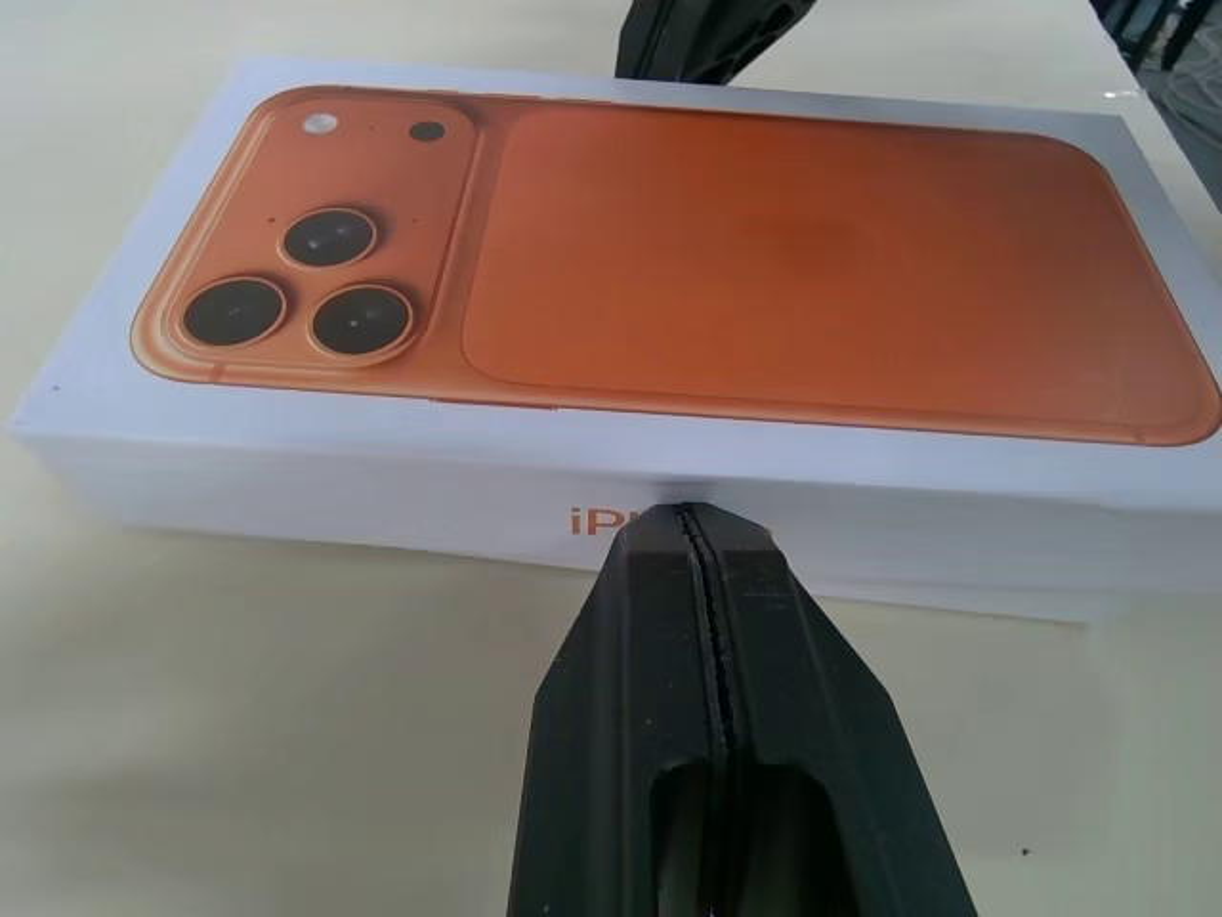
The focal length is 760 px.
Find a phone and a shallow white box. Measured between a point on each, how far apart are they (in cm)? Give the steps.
Phone: pixel (447, 247), depth ≈ 12.0 cm
Shallow white box: pixel (951, 520), depth ≈ 9.9 cm
Gap in the image plane ≈ 8.3 cm
Depth gap = 12.0 − 9.9 = 2.1 cm
Total distance = √(gap in the image plane² + depth gap²) = √(8.3² + 2.1²) = 8.6 cm
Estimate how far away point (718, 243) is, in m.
0.119
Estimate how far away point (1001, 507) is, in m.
0.096
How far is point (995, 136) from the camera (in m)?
0.139
